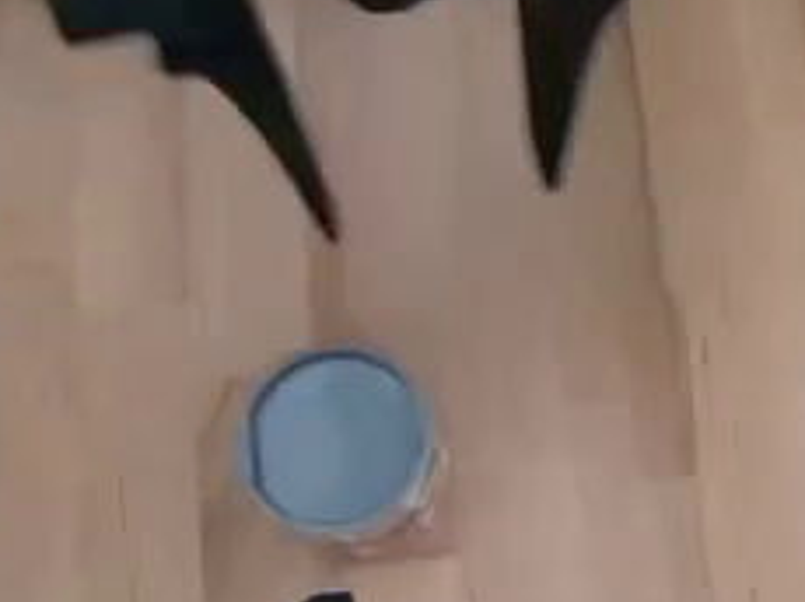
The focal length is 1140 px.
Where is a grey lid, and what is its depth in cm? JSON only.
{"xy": [337, 446], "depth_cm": 37.2}
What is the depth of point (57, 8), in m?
0.27
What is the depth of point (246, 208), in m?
0.46
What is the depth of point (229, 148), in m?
0.46
